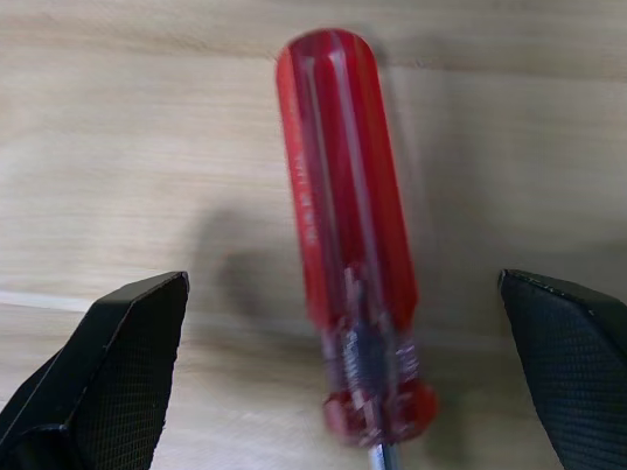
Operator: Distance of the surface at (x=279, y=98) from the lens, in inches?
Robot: Its depth is about 4.4 in.
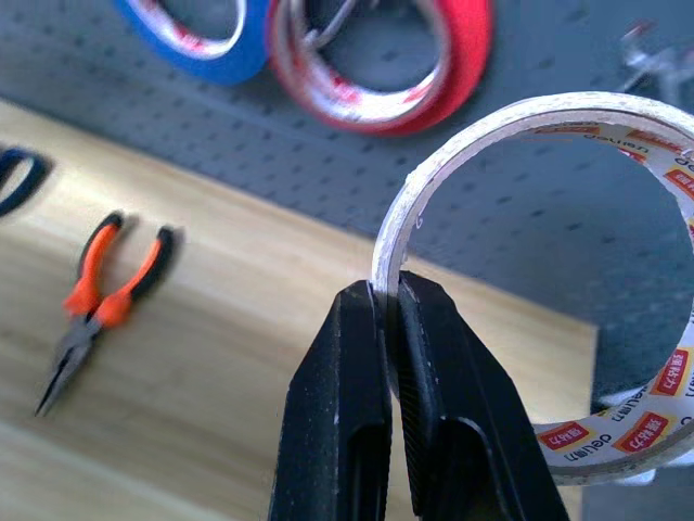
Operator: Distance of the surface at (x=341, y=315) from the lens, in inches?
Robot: Its depth is about 3.0 in.
